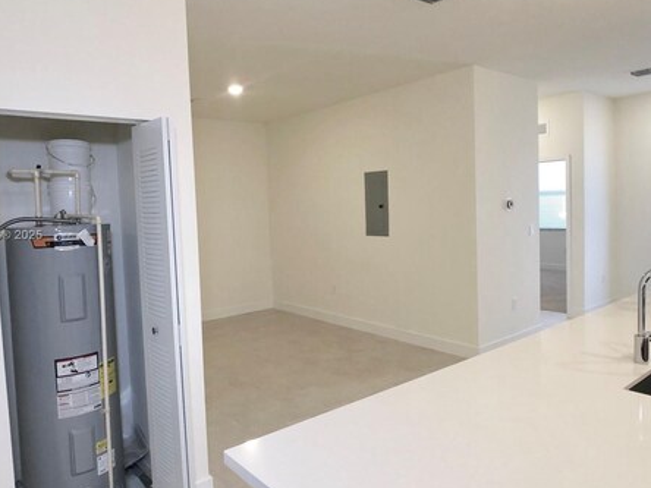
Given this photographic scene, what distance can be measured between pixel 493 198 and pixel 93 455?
3.85 m

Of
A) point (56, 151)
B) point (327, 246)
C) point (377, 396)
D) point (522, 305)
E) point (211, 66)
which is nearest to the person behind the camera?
point (377, 396)

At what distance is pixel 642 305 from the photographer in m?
1.90

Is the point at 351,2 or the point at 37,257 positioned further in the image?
the point at 351,2

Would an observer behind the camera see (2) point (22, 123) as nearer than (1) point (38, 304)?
No

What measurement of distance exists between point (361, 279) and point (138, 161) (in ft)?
12.7

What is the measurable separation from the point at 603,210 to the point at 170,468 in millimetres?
5928

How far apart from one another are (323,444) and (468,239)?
3648 millimetres

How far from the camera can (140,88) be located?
7.59 ft

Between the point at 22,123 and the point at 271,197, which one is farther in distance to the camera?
the point at 271,197

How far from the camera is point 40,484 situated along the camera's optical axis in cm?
242

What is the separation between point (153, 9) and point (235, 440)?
2.55 metres

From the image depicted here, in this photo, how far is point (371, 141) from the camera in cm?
556

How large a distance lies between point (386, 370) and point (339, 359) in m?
0.54

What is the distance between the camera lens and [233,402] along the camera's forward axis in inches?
151

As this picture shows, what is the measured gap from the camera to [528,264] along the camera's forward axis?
521 cm

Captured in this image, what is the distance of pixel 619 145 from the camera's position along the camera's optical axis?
6307 mm

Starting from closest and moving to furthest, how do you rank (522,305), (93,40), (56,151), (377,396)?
1. (377,396)
2. (93,40)
3. (56,151)
4. (522,305)

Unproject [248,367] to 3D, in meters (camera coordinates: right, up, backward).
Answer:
(-0.72, -1.15, -4.67)

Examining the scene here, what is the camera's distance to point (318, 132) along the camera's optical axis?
6.24 metres

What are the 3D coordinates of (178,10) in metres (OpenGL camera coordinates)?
(-0.72, 1.14, -2.42)

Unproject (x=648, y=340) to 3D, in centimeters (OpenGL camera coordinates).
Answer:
(118, -35, -183)

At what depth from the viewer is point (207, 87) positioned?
4925 millimetres
